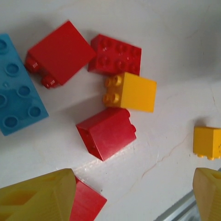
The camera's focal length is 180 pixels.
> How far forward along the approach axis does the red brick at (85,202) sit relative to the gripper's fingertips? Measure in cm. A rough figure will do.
4 cm
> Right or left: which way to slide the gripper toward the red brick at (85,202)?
left
